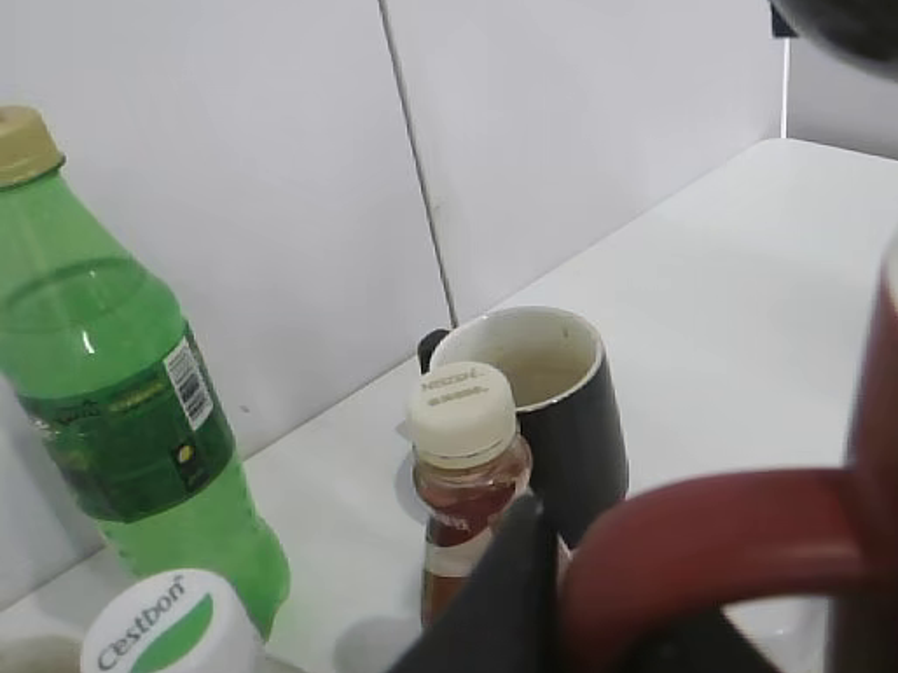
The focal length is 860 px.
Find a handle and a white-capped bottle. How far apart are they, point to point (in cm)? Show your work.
Handle: at (734, 546), depth ≈ 7.5 cm
White-capped bottle: at (166, 644), depth ≈ 17.9 cm
Difference across the image ≈ 10.6 cm
Depth difference = 17.9 - 7.5 = 10.4 cm
Distance = sqrt(difference across the image^2 + depth difference^2) = sqrt(10.6^2 + 10.4^2) = 14.8 cm
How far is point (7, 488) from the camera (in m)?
0.403
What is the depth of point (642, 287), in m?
0.604
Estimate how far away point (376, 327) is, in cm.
53.4
